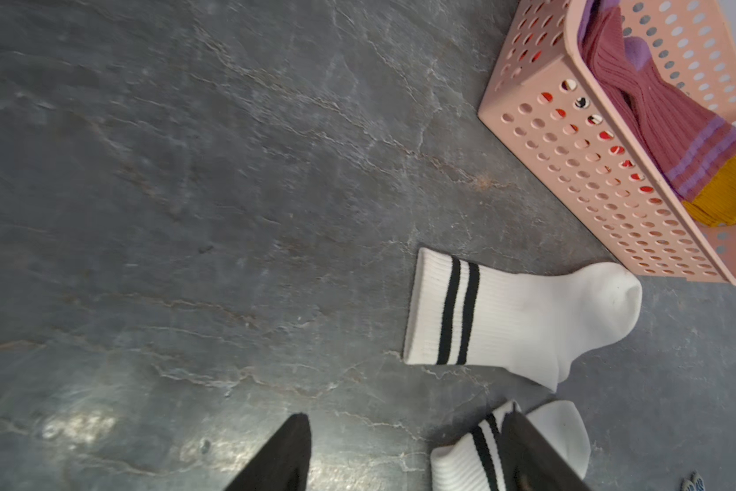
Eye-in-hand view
Tell me how far into the scene the pink basket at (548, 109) sits, measured from the camera. Tell me briefly. Answer: I'd estimate 19.6 centimeters.
how far to strafe and how far to raise or lower to aim at the pink basket
Use a full sentence. Answer: 9.8 centimeters to the right and 8.3 centimeters up should do it.
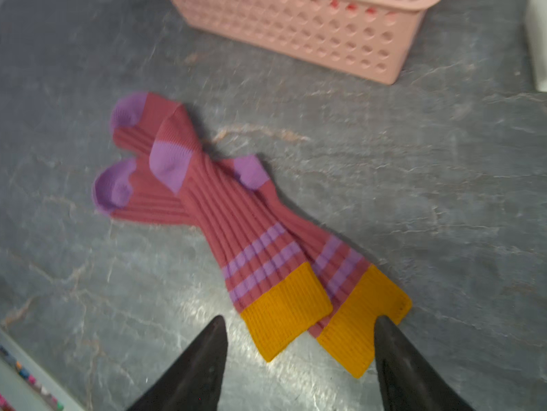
Tell me how far into the scene the pink basket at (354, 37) sits, measured from the camera. Tell me briefly. Answer: I'd estimate 19.4 centimeters.
how far to strafe and how far to raise or lower to aim at the pink basket
Use a full sentence. Answer: 4.6 centimeters to the right and 11.5 centimeters up should do it.
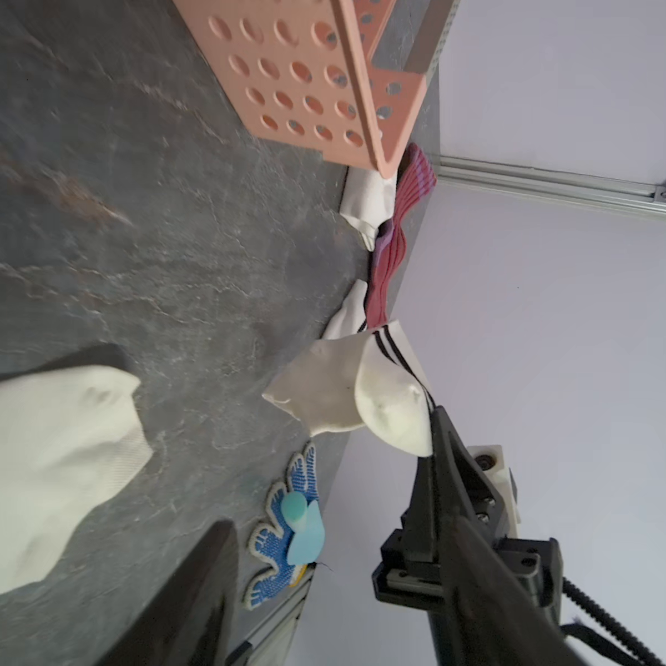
Tell me how far into the scene the pink basket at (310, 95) sits, measured from the camera. Tell me briefly. Answer: I'd estimate 15.6 centimeters.
how far to strafe and how far to raise or lower to aim at the pink basket
Use a full sentence. Answer: 0.9 centimeters to the left and 9.9 centimeters up should do it.
